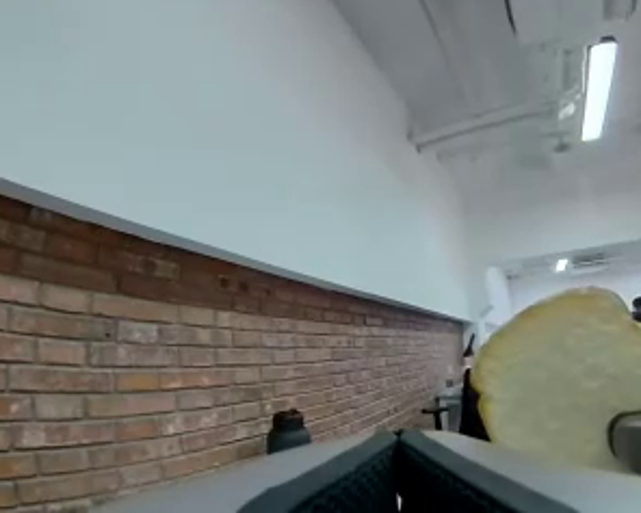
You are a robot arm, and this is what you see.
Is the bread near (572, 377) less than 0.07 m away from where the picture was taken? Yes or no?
No.
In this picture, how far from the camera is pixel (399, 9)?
1.79 m.
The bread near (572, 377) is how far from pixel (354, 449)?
0.12 m.
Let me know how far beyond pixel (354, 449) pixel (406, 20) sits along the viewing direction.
1.77 m.
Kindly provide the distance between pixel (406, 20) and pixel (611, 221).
3.12 m.
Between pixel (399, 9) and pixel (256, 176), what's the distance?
1.65 m.
